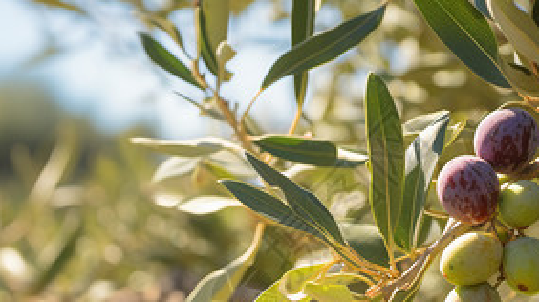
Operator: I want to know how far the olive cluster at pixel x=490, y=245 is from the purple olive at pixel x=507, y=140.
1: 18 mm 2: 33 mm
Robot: 2
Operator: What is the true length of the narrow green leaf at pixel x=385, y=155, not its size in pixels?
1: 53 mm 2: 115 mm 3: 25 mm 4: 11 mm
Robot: 1
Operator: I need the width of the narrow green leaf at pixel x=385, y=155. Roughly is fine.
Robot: 11 mm.
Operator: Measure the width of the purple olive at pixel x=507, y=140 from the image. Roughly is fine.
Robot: 19 mm.
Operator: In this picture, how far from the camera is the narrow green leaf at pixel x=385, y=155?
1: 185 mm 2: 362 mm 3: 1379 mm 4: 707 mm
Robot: 2
